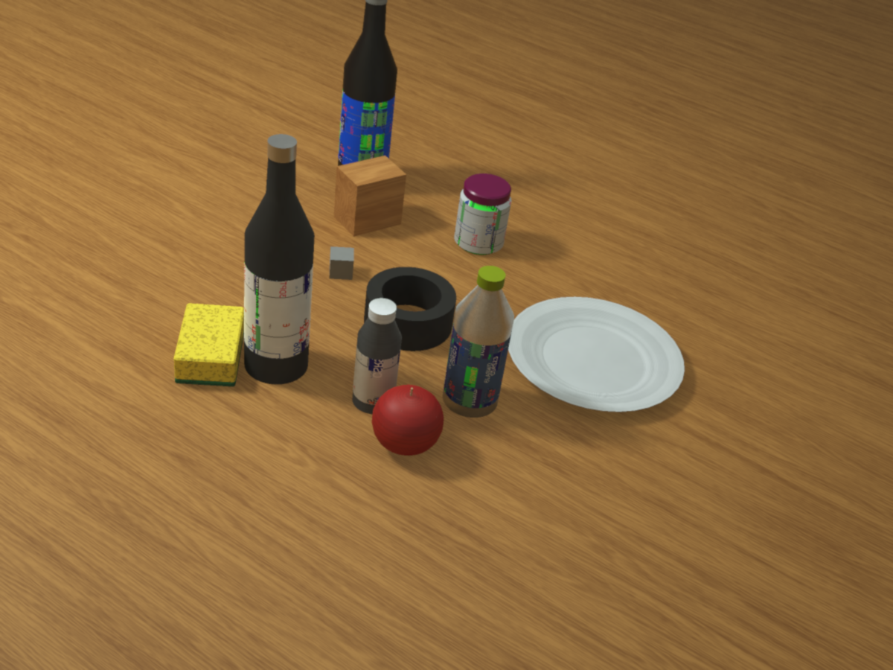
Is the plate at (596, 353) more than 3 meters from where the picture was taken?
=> no
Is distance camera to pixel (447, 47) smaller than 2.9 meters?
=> yes
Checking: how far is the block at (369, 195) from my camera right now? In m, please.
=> The block at (369, 195) sits about 1.52 meters away.
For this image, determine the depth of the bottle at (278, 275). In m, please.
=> 1.19 meters from the camera.
